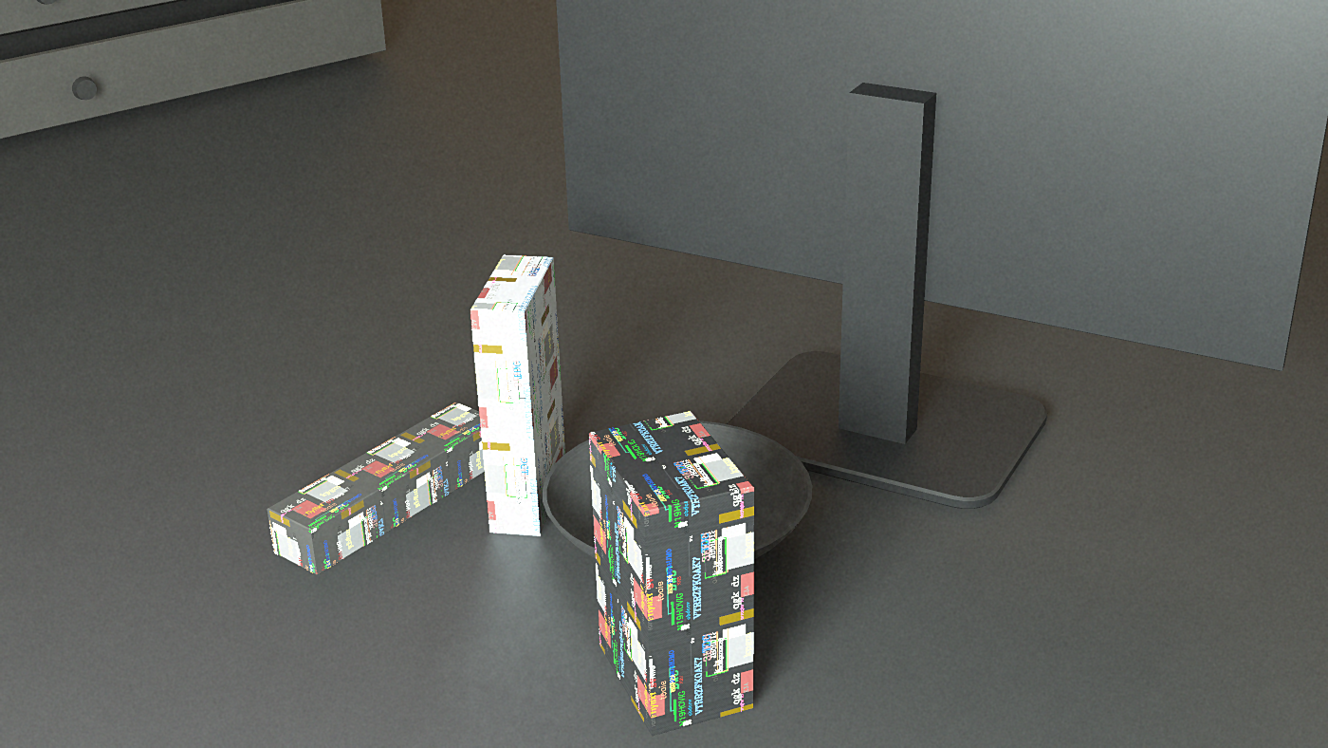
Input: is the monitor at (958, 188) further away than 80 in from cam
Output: Nope
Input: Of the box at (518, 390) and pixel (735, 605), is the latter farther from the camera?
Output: Nope
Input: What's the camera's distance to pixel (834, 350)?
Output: 55.0 in
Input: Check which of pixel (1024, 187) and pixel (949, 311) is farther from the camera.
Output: Pixel (949, 311)
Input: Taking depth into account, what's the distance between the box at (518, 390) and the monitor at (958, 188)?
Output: 13.5 in
